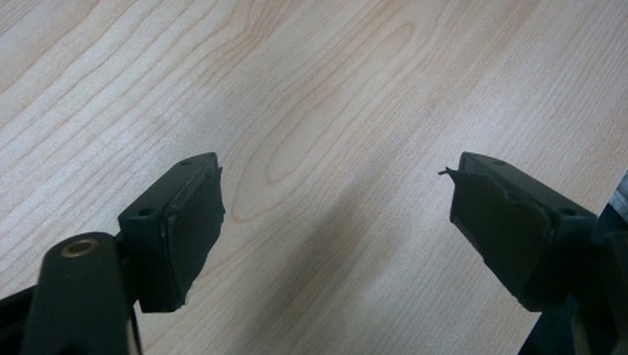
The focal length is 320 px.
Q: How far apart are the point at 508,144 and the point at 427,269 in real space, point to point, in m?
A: 0.072 m
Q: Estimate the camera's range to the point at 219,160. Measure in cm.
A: 14.1 cm
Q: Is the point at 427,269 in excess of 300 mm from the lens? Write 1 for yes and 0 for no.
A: 0
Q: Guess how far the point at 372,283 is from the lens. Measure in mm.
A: 138 mm
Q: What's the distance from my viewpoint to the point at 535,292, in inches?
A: 2.8 in
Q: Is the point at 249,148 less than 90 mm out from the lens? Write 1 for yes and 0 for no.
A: 0
